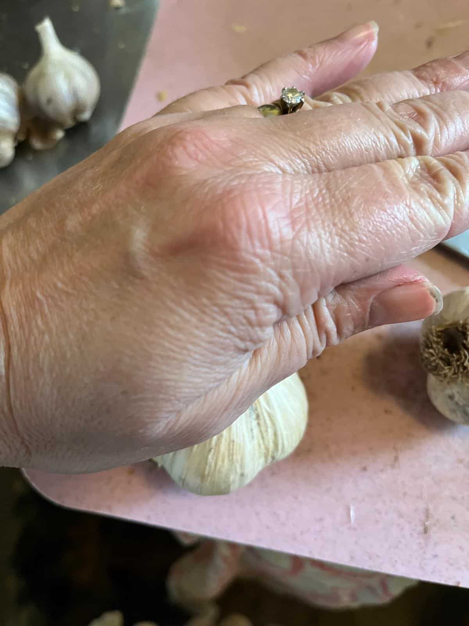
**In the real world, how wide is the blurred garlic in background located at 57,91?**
Around 3.3 cm across.

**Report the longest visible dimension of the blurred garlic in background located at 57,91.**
It measures roughly 5.7 cm.

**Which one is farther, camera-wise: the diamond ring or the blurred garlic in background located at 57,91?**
That would be the blurred garlic in background.

